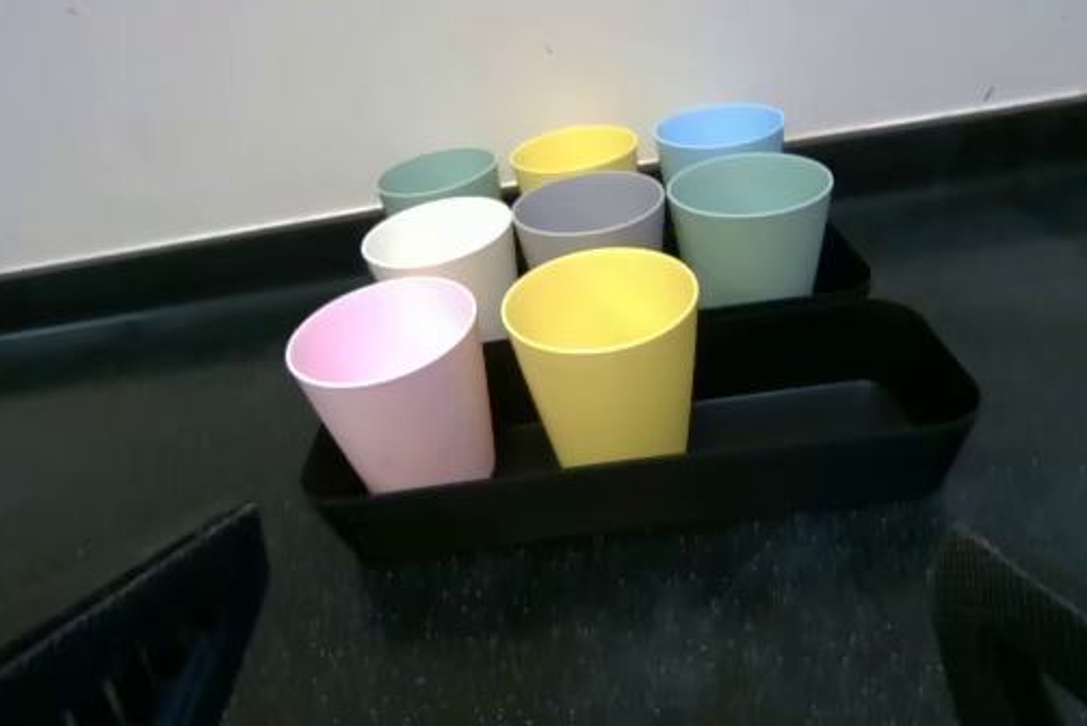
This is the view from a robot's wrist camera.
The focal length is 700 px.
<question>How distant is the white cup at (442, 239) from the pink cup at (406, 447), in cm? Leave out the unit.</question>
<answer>12.9</answer>
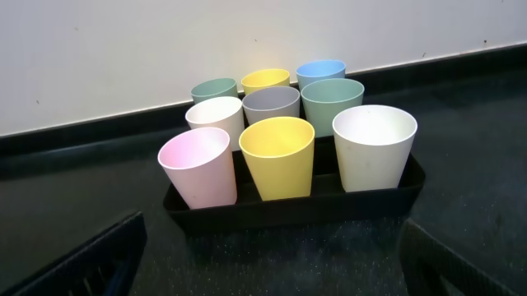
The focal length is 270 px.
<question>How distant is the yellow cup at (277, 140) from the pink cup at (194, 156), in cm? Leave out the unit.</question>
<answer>9.4</answer>
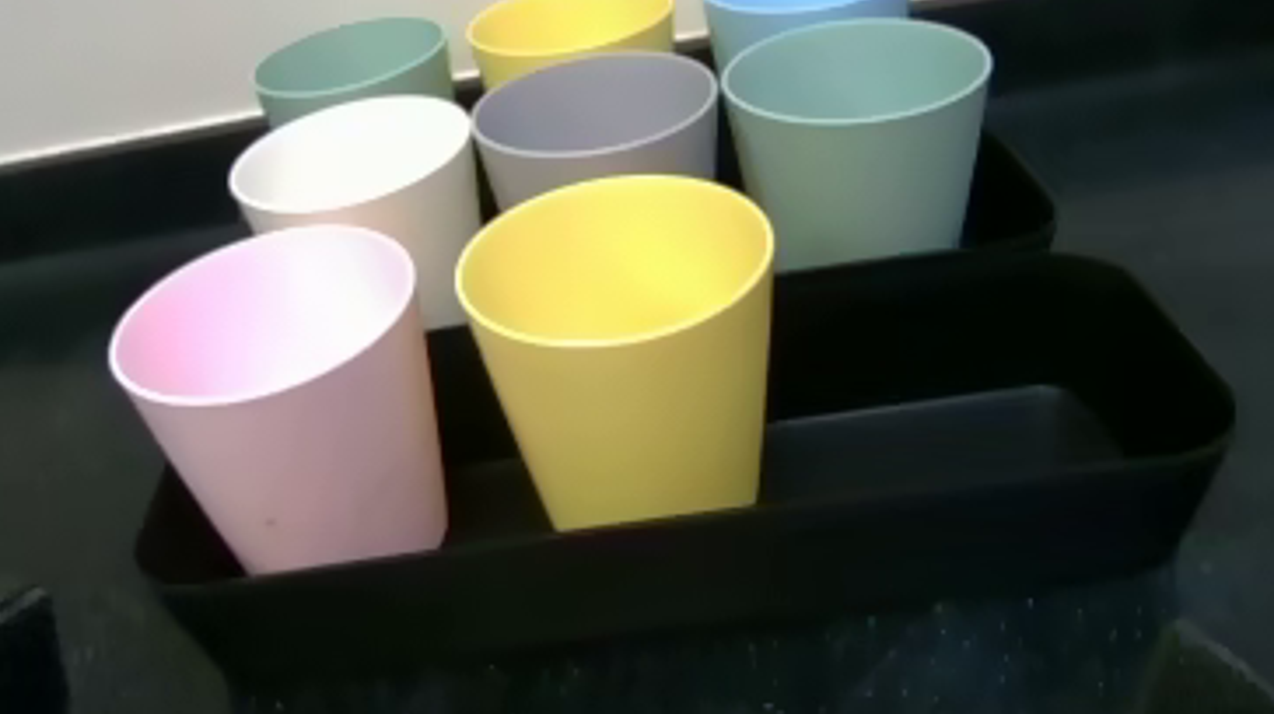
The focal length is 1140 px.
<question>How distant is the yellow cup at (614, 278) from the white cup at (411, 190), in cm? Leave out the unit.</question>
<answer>6.5</answer>
